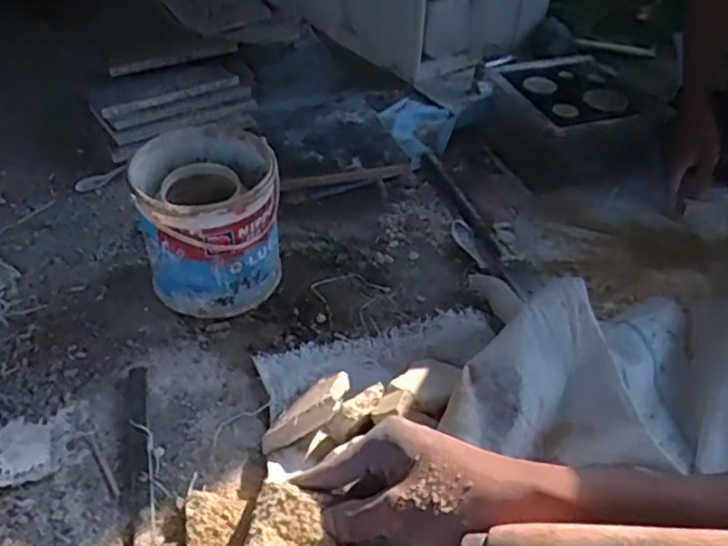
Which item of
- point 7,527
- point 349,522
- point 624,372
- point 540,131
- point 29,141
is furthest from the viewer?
point 29,141

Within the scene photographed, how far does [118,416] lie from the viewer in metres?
0.728

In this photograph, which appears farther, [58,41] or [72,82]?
[58,41]

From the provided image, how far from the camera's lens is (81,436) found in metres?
0.709

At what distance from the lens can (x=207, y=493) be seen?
25.46 inches

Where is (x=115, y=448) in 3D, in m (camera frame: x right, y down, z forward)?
(-0.272, 0.193, 0.695)

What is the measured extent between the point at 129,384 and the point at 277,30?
83.7 centimetres

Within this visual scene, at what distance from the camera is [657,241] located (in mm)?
1045

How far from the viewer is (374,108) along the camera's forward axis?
45.07 inches

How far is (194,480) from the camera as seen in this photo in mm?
666

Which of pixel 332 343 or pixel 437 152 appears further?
pixel 437 152

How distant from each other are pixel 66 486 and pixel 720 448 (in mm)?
709

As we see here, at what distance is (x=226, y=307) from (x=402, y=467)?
51.5 centimetres

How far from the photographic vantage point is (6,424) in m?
0.707

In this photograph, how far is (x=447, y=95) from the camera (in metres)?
1.225

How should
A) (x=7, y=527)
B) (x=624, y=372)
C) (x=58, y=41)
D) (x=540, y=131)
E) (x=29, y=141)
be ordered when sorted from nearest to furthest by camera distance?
(x=7, y=527), (x=624, y=372), (x=540, y=131), (x=29, y=141), (x=58, y=41)

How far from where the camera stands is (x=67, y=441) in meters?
0.705

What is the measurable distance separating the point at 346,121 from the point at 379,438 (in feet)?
2.640

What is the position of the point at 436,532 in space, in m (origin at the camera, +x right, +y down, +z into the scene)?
(0.039, 0.138, 0.338)

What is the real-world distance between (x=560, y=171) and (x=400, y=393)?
21.71 inches

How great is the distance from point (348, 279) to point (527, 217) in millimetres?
324

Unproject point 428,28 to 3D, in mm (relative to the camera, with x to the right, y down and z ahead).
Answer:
(135, -513, 1329)

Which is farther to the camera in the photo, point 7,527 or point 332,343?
point 332,343
